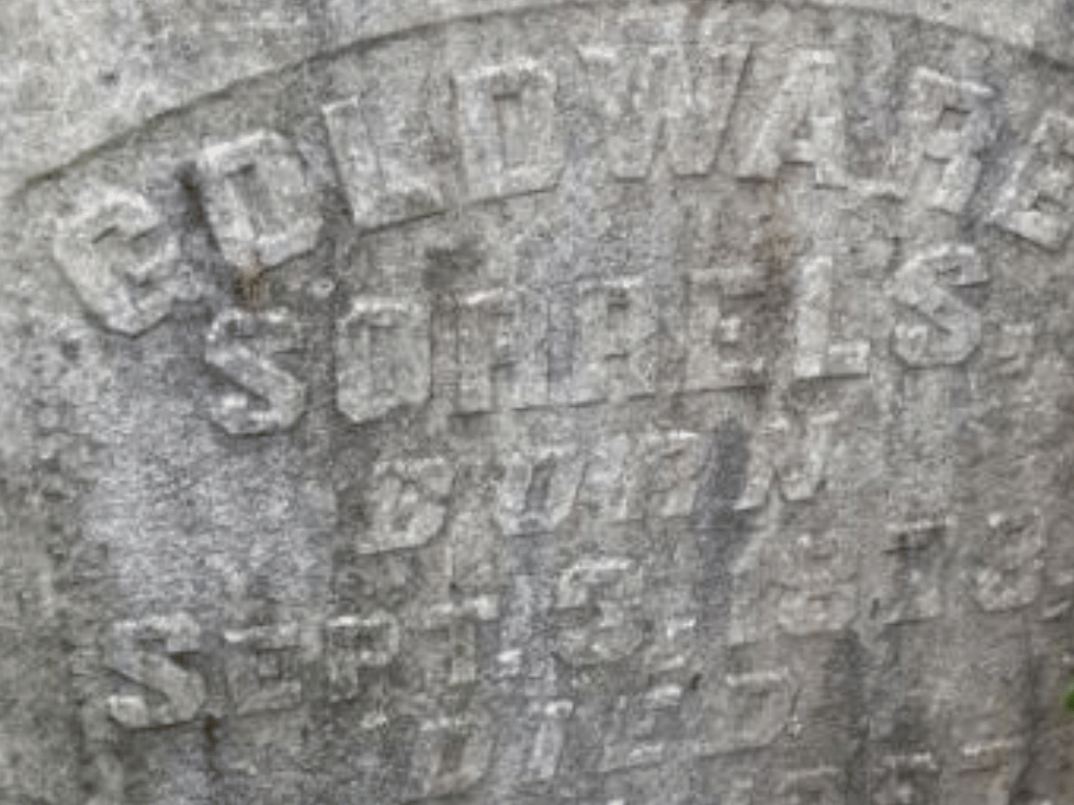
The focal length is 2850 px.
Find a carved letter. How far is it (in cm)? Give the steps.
Position in the image: (664, 103)
Endpoints: (603, 118), (738, 83)
Size in pixels = sqrt((738 - 603)^2 + (118 - 83)^2) = 139 px
Actual size ≈ 4.0 cm
Distance = focal length * actual size / size in pixels = 2850 * 4.0 / 139 = 82.0 cm
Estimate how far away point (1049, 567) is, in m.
0.922
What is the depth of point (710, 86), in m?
0.820
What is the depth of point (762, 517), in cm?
88.0
